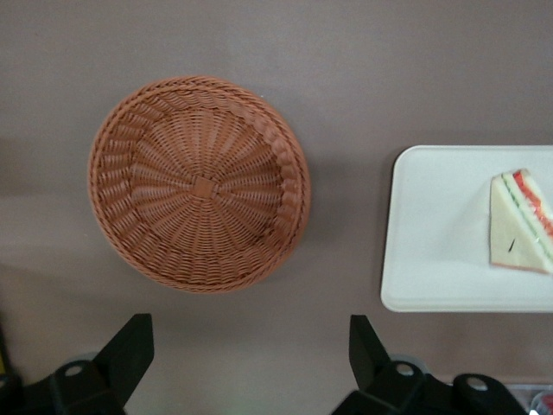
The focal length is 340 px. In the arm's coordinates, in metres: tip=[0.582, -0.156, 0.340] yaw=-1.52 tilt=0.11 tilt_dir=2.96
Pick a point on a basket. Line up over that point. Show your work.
Basket: pixel (199, 181)
Spot straight below the gripper: (274, 187)
Gap right in the image ≈ -0.108 m
Gap up in the image ≈ 0.007 m
Image right, in the arm's axes = (cos(yaw), sin(yaw)) = (cos(-1.52), sin(-1.52)) = (0.051, -0.999)
Image up, in the arm's axes = (-sin(yaw), cos(yaw)) = (0.999, 0.051)
Move = gap right × image right + gap up × image up = -0.108 × (0.051, -0.999) + 0.007 × (0.999, 0.051) = (0.001, 0.108) m
Target = tip + move = (0.582, -0.156) + (0.001, 0.108) = (0.583, -0.048) m
Length of the move = √(0.001² + 0.108²) = 0.108 m
Lined up already (within 0.02 m)? 0.108 ≥ 0.02, so no
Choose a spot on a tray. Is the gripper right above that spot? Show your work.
Tray: pixel (432, 233)
Spot straight below the gripper: (274, 187)
Gap right in the image ≈ 0.238 m
Gap up in the image ≈ -0.077 m
Image right, in the arm's axes = (cos(yaw), sin(yaw)) = (cos(-1.52), sin(-1.52)) = (0.051, -0.999)
Image up, in the arm's axes = (-sin(yaw), cos(yaw)) = (0.999, 0.051)
Move = gap right × image right + gap up × image up = 0.238 × (0.051, -0.999) + (-0.077) × (0.999, 0.051) = (-0.065, -0.242) m
Target = tip + move = (0.582, -0.156) + (-0.065, -0.242) = (0.517, -0.398) m
Length of the move = √((-0.065)² + (-0.242)²) = 0.251 m
Lined up (within 0.02 m)? 0.251 ≥ 0.02, so no
